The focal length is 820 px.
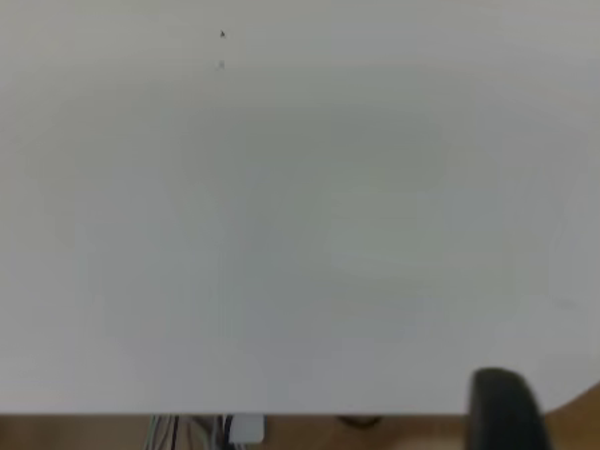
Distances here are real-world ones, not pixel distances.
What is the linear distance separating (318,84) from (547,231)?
0.164 m

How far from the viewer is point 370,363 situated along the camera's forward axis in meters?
0.456

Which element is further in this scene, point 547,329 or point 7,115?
point 7,115

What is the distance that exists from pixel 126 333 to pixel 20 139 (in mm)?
141

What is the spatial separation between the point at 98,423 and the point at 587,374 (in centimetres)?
98.3

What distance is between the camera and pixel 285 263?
477 mm

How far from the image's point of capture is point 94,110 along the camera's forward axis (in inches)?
20.31

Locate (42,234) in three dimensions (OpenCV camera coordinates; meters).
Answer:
(-0.152, 0.006, 0.497)

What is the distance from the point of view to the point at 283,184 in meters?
0.490

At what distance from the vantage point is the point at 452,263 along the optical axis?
46.7cm

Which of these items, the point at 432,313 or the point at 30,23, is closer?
the point at 432,313

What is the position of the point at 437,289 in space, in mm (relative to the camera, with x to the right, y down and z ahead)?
(79, 37, 464)

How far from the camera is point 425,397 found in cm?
44.8

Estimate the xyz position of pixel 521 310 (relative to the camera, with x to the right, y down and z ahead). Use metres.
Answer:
(0.125, 0.048, 0.456)

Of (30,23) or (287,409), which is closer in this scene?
(287,409)

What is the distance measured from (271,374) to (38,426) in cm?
93.8

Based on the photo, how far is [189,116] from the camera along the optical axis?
1.669ft

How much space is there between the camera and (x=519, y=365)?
44.8cm

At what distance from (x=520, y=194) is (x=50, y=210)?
279 mm

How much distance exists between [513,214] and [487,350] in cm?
8.2

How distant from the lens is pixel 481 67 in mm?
499
